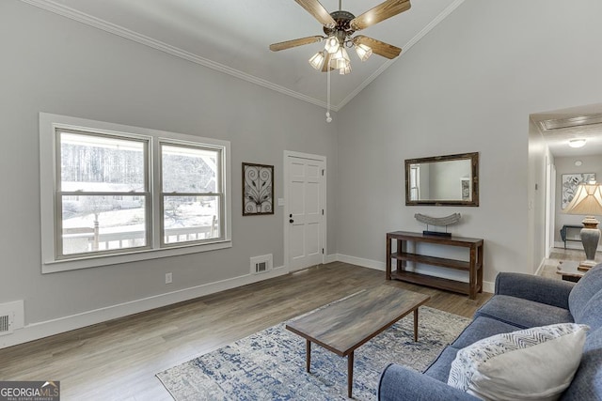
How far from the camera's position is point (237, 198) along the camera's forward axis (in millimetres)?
4109

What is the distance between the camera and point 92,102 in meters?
2.87

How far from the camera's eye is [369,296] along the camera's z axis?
252cm

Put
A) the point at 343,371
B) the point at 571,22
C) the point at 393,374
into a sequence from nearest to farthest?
the point at 393,374, the point at 343,371, the point at 571,22

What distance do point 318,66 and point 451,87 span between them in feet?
8.30

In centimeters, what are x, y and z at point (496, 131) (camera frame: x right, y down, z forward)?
(268, -95, 375)

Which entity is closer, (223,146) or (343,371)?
(343,371)

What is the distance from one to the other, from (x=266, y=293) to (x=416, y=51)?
14.6 feet

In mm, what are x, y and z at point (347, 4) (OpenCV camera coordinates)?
(585, -2470, 3432)

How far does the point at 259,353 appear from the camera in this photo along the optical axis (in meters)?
2.35

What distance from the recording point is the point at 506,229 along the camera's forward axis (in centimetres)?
370

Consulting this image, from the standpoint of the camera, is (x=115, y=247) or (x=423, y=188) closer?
(x=115, y=247)

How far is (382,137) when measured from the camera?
495 cm

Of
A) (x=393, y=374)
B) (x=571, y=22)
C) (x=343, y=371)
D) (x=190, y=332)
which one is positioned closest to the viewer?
(x=393, y=374)

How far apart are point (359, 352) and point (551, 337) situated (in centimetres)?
163

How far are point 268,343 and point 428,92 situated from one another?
424cm

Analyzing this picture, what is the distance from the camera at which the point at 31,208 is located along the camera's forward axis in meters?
2.57

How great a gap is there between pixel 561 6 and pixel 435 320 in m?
3.99

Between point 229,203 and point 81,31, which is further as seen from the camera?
point 229,203

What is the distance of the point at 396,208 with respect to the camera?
4.78m

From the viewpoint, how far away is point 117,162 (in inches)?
122

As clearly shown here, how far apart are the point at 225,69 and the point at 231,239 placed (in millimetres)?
2461

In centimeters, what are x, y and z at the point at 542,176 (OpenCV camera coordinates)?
(412, -42, 467)
